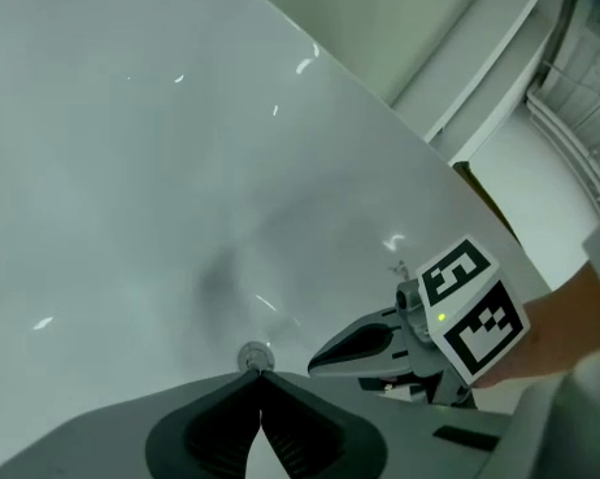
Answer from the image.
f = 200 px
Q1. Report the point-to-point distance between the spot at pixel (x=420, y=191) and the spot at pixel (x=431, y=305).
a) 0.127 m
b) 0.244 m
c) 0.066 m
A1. b

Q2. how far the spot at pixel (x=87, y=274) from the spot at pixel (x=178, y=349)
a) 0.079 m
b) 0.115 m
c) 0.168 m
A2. c

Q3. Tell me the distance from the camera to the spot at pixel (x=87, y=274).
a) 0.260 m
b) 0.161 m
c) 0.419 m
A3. b

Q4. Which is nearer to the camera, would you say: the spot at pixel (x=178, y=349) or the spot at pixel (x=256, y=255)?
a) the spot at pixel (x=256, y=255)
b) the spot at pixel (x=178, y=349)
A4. b

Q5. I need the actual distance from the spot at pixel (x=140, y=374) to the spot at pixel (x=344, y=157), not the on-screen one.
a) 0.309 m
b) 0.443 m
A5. b

